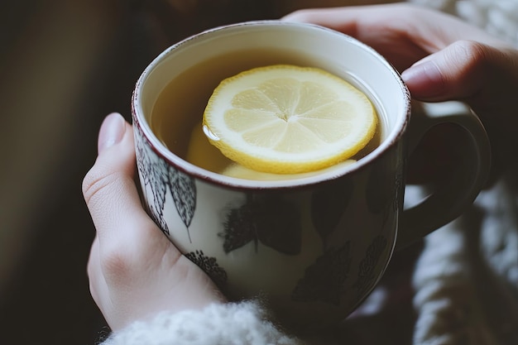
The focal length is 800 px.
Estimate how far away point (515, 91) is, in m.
0.32
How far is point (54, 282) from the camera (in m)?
0.39
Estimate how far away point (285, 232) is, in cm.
24.0
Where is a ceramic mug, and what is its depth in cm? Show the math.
Location: (308, 212)
Endpoints: (136, 155), (459, 214)
Size in the image = sqrt((459 - 136)**2 + (214 - 155)**2) = 328 px
Real size ~ 10.4 cm
Distance from the camera = focal length * real size / size in the image = 800 * 10.4 / 328 = 25.4 cm
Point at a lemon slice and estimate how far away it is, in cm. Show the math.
Location: (289, 119)
Endpoints: (204, 117), (376, 121)
Size in the image = sqrt((376 - 204)**2 + (121 - 117)**2) = 172 px
Real size ~ 6.2 cm
Distance from the camera = focal length * real size / size in the image = 800 * 6.2 / 172 = 28.8 cm
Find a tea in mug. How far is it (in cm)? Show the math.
Location: (194, 100)
Endpoints: (151, 117), (373, 103)
Size in the image = sqrt((373 - 151)**2 + (117 - 103)**2) = 222 px
Real size ~ 8.4 cm
Distance from the camera = focal length * real size / size in the image = 800 * 8.4 / 222 = 30.3 cm
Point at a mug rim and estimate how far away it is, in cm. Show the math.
Location: (262, 184)
Endpoints: (133, 117), (409, 119)
Size in the image = sqrt((409 - 133)**2 + (119 - 117)**2) = 276 px
Real size ~ 8.3 cm
Distance from the camera = focal length * real size / size in the image = 800 * 8.3 / 276 = 24.1 cm
